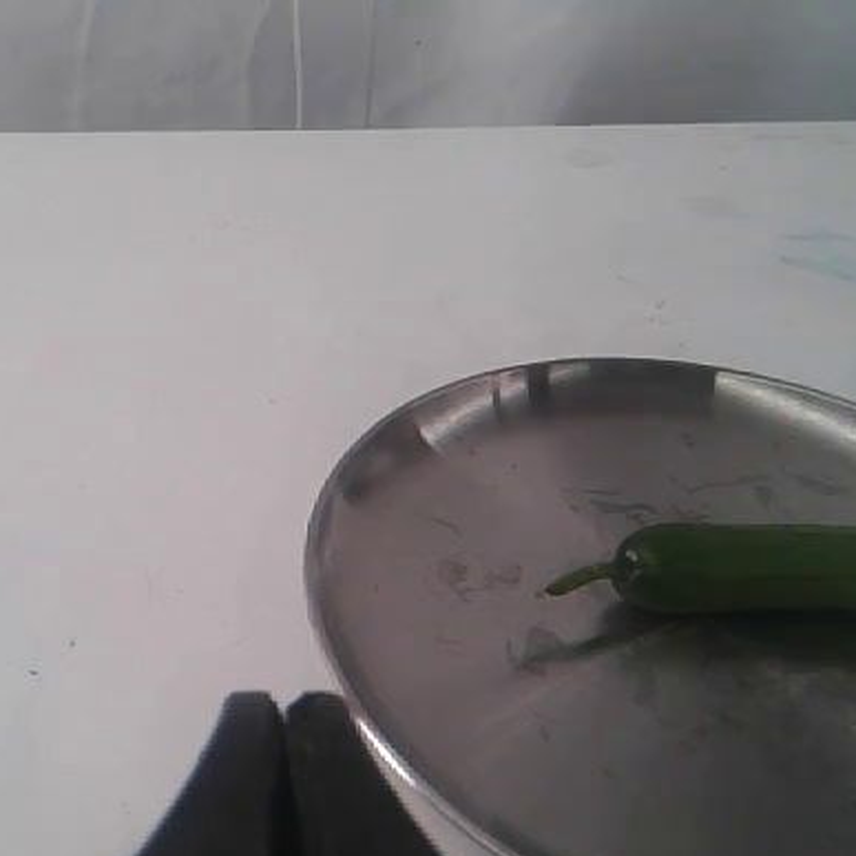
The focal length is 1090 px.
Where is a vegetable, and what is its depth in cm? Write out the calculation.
Location: (759, 567)
Edge pixels: (734, 525), (734, 613)
Apparent size = 613 - 525 = 88 px
Real size ~ 2.7 cm
Depth = focal length * real size / apparent size = 1090 * 2.7 / 88 = 33.4 cm
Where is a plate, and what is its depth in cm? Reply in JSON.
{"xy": [450, 821], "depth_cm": 27.9}
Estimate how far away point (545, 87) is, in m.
0.74
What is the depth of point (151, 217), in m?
0.61
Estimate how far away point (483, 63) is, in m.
0.73
